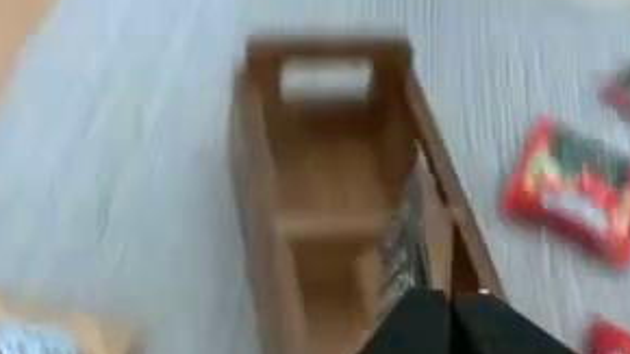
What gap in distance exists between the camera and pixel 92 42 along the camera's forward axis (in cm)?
36.2

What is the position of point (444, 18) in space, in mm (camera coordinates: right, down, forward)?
(78, -95, 416)

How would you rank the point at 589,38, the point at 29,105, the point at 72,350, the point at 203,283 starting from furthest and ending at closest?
the point at 589,38 > the point at 29,105 > the point at 203,283 > the point at 72,350

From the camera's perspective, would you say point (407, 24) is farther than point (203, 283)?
Yes

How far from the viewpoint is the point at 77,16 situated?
0.372 metres

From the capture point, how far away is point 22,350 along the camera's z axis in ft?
0.820

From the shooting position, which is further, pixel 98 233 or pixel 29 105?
pixel 29 105

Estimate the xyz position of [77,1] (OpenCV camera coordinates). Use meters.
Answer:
(-0.123, -0.092, 0.380)

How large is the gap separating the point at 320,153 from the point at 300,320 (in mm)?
112

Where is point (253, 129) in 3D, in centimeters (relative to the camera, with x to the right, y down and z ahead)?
(-2.3, -1.8, 27.4)

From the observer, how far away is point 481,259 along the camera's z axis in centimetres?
24.7

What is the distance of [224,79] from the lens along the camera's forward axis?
357mm

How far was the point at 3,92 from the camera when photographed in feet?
1.089

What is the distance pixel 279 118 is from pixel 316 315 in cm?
8.7

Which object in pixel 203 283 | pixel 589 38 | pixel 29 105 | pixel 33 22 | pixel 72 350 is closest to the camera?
pixel 72 350

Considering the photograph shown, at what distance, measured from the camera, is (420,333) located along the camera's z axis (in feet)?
0.275

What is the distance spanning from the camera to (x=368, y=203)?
12.10 inches

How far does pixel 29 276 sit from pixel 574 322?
0.716 feet

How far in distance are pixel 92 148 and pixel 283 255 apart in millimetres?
122

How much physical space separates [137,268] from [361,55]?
0.410 ft

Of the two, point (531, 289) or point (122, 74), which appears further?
point (122, 74)

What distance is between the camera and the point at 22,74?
34.1 centimetres

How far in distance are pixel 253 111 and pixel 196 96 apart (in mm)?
76
